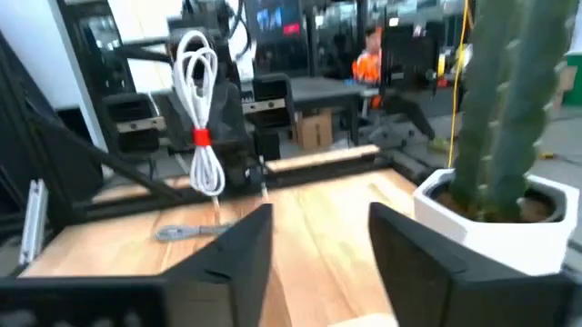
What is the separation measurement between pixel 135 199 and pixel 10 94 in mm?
291

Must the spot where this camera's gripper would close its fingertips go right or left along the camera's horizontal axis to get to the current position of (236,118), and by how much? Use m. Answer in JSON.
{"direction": "left", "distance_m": 0.070}

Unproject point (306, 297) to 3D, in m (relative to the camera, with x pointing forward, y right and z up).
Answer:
(0.381, 0.014, -0.173)

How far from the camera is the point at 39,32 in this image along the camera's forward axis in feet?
8.889

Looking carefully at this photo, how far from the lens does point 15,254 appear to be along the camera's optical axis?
1.753 ft

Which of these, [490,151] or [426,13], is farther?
[426,13]

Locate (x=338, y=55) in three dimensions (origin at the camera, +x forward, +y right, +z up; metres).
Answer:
(3.514, 0.504, 1.290)

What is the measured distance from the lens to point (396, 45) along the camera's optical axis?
2216mm

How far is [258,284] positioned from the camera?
0.269 ft

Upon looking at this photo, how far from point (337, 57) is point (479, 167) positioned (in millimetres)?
3496

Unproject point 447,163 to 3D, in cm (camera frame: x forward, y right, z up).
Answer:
(283.7, 146.0, 0.9)

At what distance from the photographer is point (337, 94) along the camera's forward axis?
1.080m

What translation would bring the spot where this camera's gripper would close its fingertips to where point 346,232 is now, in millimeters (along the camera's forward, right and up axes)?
(396, 76, -100)

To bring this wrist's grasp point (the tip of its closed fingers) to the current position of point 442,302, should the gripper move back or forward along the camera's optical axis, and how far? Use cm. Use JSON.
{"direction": "back", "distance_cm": 4.7}

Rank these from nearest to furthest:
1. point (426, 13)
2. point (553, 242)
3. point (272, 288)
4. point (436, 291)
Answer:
point (436, 291)
point (553, 242)
point (272, 288)
point (426, 13)

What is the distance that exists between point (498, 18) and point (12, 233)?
0.864 meters

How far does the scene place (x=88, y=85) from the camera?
123.33 inches

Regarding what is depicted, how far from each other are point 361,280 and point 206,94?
0.307 metres

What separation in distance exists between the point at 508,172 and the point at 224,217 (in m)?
0.477

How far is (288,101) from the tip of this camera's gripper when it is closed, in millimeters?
241

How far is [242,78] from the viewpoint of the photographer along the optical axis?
1.039ft

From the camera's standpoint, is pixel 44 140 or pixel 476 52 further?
pixel 44 140

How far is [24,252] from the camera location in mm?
518

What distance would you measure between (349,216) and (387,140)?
3.113m

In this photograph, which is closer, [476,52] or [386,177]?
[476,52]

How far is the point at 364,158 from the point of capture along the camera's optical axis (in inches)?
30.63

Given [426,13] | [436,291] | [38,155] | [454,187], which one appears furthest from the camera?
[426,13]
